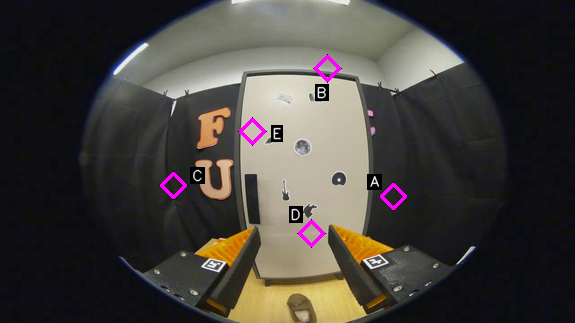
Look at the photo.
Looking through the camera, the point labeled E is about 35 centimetres away.
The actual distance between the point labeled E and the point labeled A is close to 116 centimetres.
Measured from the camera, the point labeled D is 37 centimetres away.
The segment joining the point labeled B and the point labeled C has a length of 176 centimetres.
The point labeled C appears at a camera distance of 80 centimetres.
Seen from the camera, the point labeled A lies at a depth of 95 centimetres.
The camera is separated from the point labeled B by 109 centimetres.
